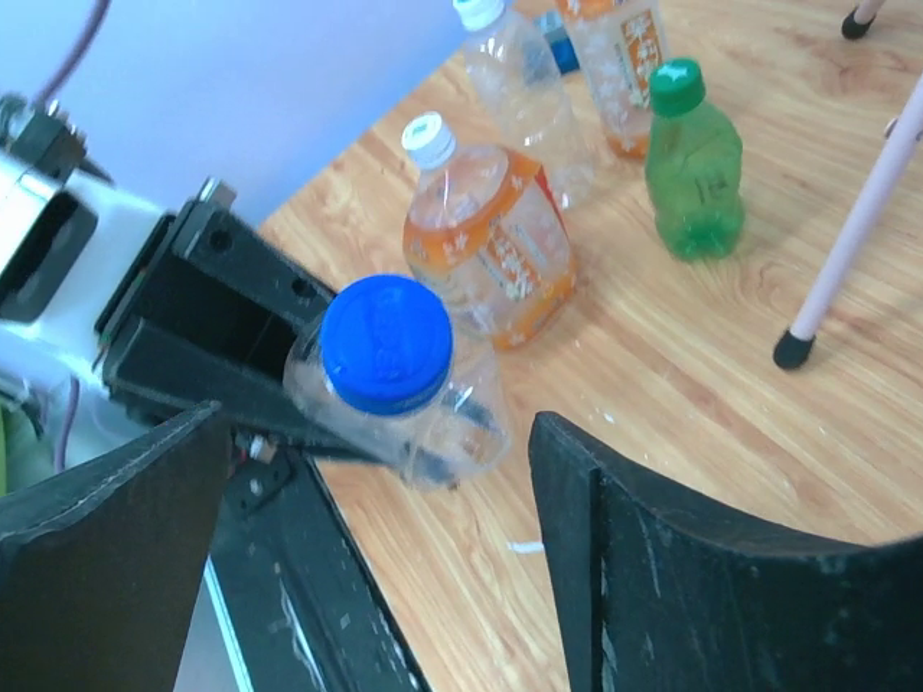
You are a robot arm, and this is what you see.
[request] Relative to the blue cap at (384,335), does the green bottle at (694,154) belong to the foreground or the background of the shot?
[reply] the background
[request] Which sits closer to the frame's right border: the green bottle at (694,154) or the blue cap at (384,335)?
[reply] the green bottle
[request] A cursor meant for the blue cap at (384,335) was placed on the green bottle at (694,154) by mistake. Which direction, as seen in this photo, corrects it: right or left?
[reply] left
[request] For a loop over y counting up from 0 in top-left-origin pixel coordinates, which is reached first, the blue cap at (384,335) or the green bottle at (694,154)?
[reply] the green bottle
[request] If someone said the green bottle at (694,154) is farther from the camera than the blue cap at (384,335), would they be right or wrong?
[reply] right
